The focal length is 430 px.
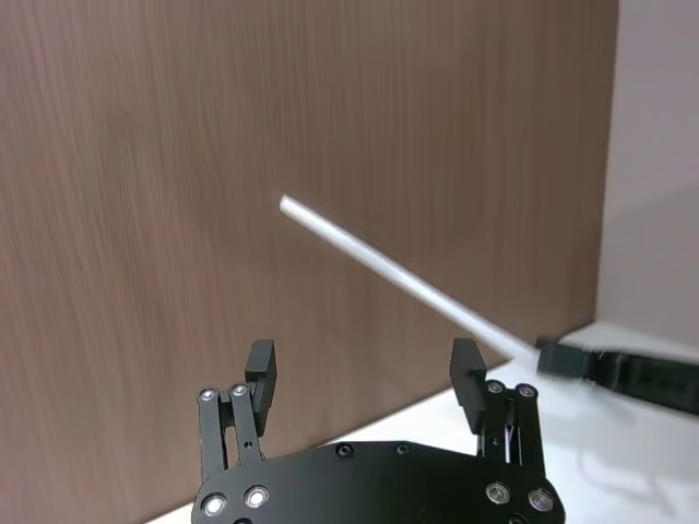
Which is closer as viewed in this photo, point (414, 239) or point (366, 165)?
point (366, 165)

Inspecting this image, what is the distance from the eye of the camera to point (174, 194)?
0.349m

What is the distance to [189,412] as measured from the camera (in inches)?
15.44

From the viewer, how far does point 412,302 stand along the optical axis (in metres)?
0.517

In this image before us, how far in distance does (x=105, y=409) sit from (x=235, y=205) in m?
0.201

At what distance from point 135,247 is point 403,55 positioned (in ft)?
1.036

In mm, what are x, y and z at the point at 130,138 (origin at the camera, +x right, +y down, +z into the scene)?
(-165, -96, 324)

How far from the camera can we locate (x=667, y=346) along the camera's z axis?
0.619 meters

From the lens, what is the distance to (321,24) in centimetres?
38.5

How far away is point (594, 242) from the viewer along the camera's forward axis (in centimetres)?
72.1

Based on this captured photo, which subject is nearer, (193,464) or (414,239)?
(193,464)

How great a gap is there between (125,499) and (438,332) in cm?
38.0

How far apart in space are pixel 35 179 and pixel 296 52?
0.753 ft

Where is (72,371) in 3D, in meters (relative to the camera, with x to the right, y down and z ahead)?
(-0.216, 0.084, 0.333)

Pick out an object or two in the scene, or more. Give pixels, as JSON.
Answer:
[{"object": "straw", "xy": [404, 285]}]

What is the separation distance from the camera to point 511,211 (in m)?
0.581

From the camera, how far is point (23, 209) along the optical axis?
296 millimetres

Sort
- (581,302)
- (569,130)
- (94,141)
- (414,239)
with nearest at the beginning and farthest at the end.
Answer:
(94,141) < (414,239) < (569,130) < (581,302)
